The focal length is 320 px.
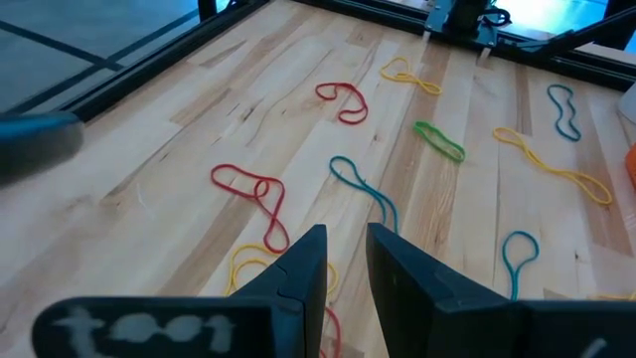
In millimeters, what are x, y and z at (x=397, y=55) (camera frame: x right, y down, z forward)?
(129, -211, 533)

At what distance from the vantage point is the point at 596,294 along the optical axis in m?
0.280

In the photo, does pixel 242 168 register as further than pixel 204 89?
No

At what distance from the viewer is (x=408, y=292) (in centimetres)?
6.9

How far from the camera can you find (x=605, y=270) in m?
0.298

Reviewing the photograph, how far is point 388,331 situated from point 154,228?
0.253m

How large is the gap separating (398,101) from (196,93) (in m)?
0.268

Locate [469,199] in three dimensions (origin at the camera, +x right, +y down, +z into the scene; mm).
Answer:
(158, 18, 339)

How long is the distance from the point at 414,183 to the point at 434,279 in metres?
0.290

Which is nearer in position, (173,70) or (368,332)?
(368,332)

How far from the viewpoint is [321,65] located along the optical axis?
19.14 inches

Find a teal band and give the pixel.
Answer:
[368, 194]

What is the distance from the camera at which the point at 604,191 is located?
36.9 cm

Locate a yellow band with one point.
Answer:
(248,261)

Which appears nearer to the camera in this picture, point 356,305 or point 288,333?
point 288,333

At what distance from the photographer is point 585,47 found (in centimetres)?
60.4

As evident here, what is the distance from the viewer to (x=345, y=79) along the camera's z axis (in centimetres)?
46.7

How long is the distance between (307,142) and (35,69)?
2.096 m

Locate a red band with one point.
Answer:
(252,189)

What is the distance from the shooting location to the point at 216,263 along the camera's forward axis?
0.864 ft
